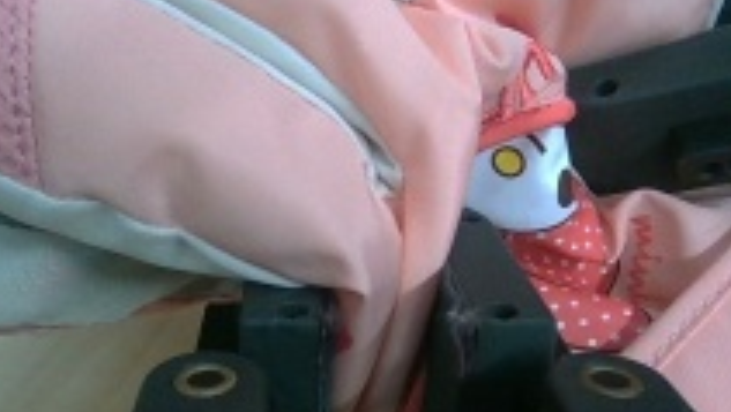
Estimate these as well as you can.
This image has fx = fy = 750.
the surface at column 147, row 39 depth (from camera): 69 mm
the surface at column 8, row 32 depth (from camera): 65 mm
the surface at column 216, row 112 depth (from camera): 70 mm
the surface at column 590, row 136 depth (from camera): 102 mm
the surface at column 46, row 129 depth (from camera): 66 mm
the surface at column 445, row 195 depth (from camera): 82 mm
